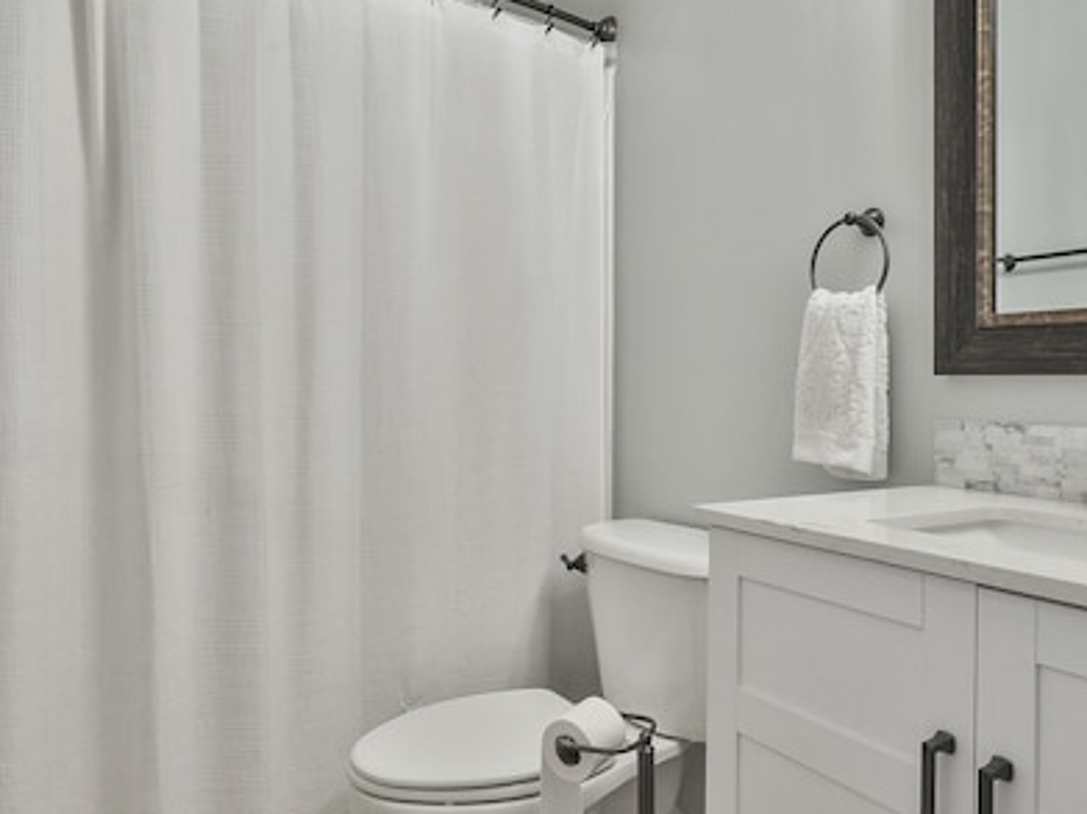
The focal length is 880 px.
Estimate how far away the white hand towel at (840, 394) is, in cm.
144.8
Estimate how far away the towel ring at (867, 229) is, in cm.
150.3
